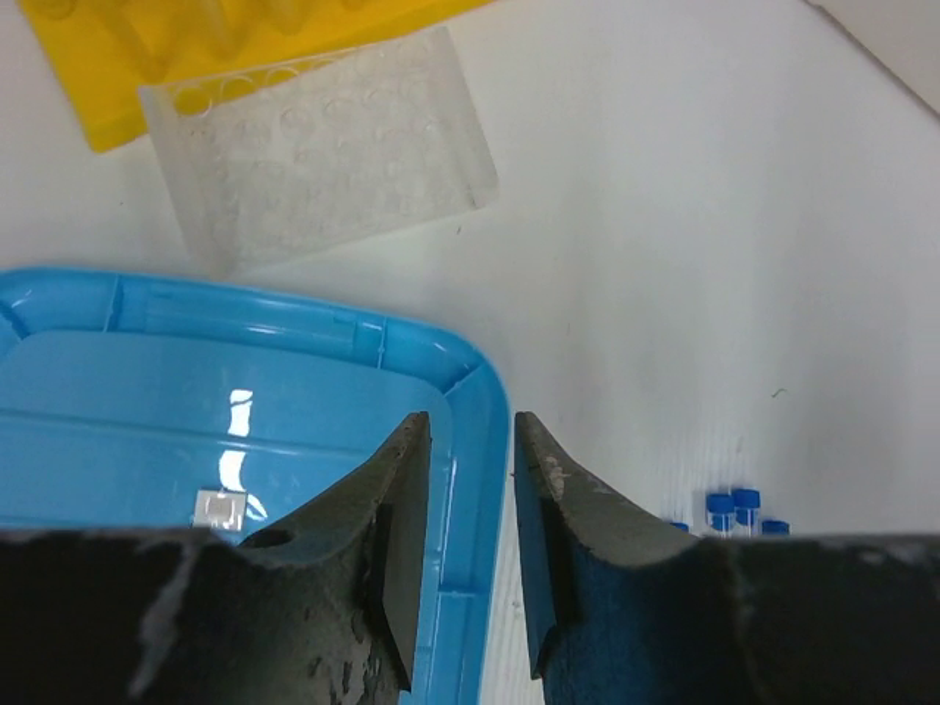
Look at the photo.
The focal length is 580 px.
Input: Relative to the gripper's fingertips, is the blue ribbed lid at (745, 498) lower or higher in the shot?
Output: lower
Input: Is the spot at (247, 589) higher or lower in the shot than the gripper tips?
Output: lower
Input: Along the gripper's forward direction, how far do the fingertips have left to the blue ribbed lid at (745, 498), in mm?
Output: 44
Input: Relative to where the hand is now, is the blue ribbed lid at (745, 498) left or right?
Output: right
